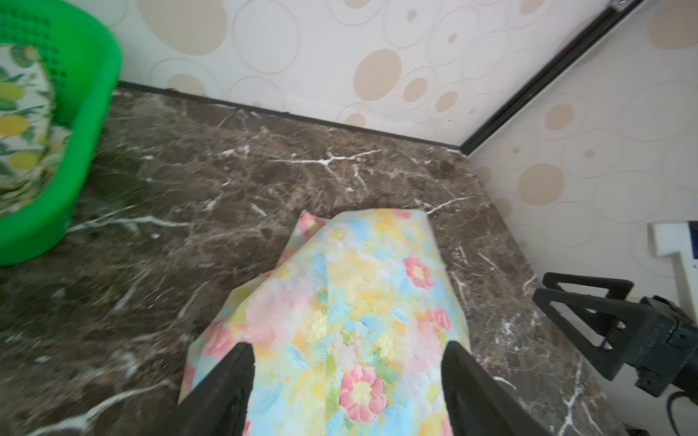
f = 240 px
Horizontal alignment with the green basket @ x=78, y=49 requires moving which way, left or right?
left
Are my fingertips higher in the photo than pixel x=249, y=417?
yes
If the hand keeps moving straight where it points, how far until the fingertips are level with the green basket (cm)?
24.3 cm
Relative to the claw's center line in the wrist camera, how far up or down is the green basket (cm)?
up: 12.1 cm
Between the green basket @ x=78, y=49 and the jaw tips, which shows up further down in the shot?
the jaw tips
